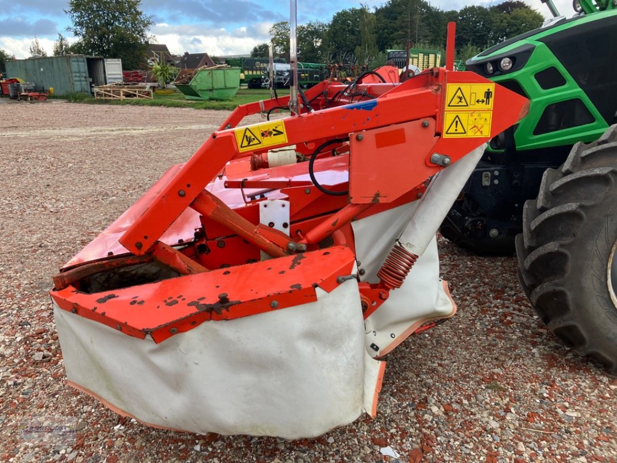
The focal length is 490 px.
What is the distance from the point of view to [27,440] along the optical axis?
214cm

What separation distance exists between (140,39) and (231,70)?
74.1 feet

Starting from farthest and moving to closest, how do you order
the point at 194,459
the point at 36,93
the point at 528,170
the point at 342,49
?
the point at 342,49 > the point at 36,93 > the point at 528,170 > the point at 194,459

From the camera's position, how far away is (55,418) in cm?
227

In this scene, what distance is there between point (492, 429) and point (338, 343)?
0.87m

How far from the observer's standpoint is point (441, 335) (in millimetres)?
2760

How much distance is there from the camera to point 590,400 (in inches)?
85.7

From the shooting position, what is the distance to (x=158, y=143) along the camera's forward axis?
1082cm

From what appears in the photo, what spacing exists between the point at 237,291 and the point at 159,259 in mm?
525

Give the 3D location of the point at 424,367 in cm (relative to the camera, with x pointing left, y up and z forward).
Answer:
(-59, -69, 248)

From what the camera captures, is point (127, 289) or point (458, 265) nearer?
point (127, 289)

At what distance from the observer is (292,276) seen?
176cm

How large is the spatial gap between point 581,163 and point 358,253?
3.62 feet

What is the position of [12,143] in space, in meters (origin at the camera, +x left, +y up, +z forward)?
(6.39, 1.89, 10.55)

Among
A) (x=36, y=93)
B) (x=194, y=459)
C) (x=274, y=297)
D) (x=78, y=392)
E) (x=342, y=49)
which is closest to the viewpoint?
(x=274, y=297)

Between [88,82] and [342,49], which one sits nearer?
[88,82]

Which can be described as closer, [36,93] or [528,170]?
[528,170]

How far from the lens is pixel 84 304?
5.99 ft

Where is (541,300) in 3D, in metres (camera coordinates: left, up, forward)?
(-1.09, -0.32, 2.29)

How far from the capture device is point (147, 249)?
201cm

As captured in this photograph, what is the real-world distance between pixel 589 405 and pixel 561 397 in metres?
0.11

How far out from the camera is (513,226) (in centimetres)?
304

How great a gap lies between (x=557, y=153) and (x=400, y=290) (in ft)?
4.70
